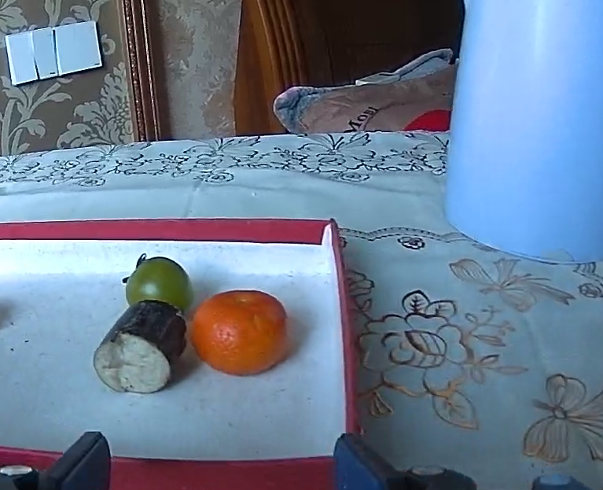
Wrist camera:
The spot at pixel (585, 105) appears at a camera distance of 35 cm.
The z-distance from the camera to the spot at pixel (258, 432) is 23 cm.
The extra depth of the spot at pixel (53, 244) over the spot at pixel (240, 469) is 17 cm.
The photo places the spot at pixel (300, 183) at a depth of 50 cm.
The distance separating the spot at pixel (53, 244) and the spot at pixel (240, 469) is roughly 23 cm.
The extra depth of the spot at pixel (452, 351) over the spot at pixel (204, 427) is 5 cm.
